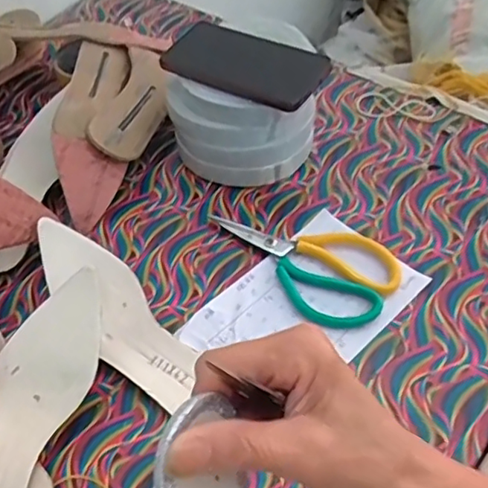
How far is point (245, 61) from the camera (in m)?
0.567
